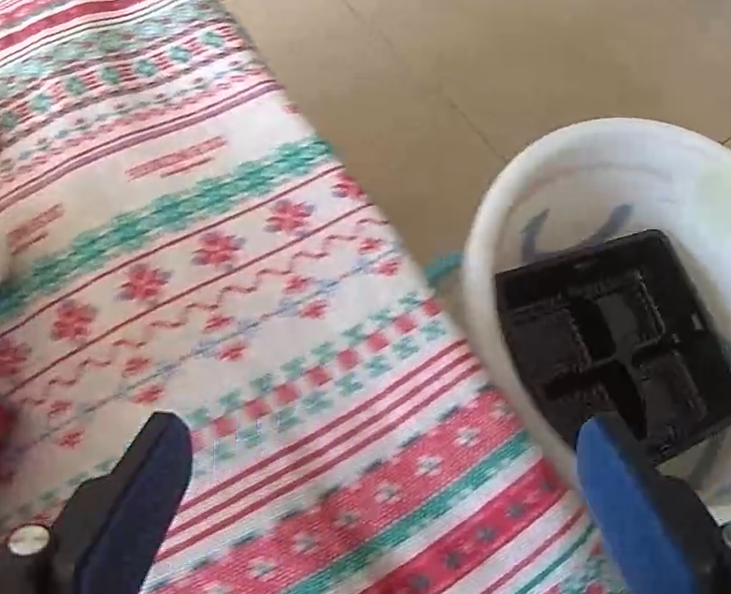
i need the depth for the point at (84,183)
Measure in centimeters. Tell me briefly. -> The camera is separated from the point at (84,183) by 20.0 cm.
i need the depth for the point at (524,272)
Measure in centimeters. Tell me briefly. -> The camera is separated from the point at (524,272) by 27.6 cm.
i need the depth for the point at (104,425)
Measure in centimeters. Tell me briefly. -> The camera is separated from the point at (104,425) by 15.9 cm.
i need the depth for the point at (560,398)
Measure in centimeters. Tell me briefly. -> The camera is separated from the point at (560,398) by 26.5 cm.
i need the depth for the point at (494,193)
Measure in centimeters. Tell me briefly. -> The camera is separated from the point at (494,193) by 22.3 cm.
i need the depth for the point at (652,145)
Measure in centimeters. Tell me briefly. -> The camera is separated from the point at (652,145) by 24.7 cm.
